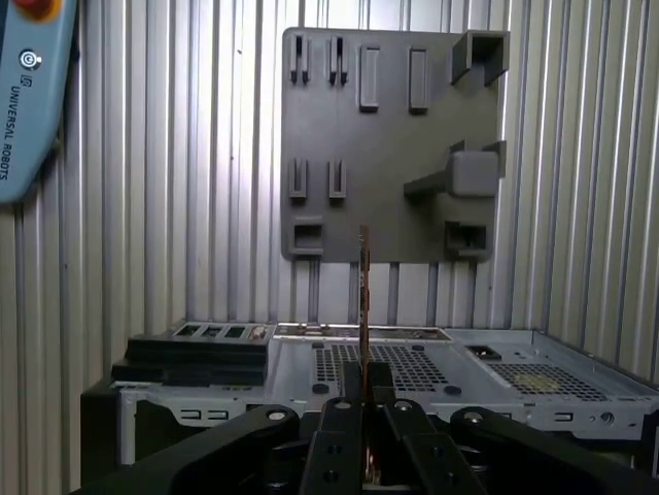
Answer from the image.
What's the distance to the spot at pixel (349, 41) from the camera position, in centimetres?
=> approximately 37.2 centimetres
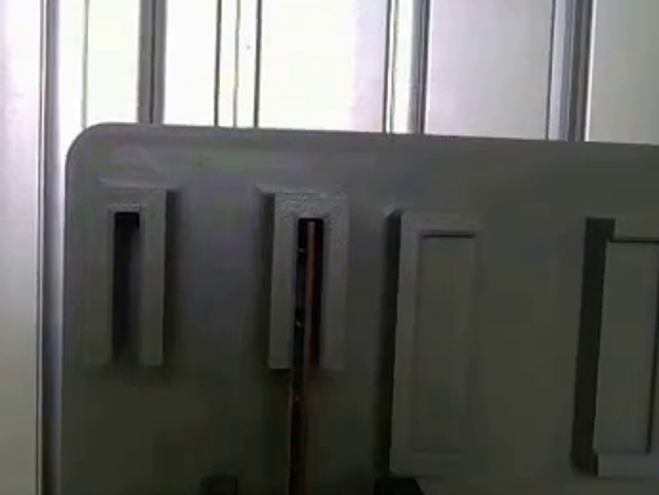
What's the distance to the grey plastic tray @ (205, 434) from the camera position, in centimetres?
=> approximately 16.6 centimetres
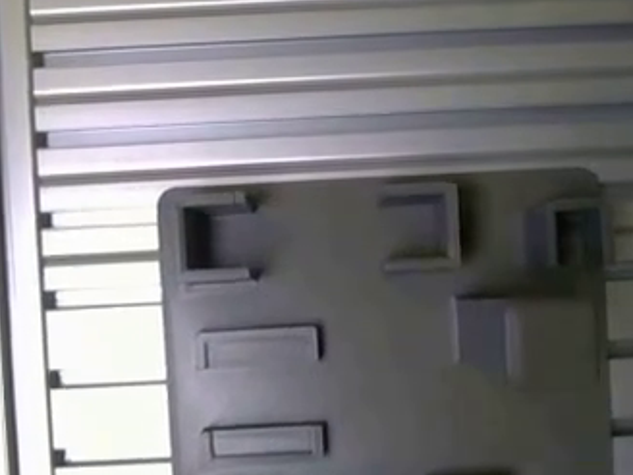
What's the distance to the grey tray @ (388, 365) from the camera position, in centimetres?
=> approximately 36.6 centimetres
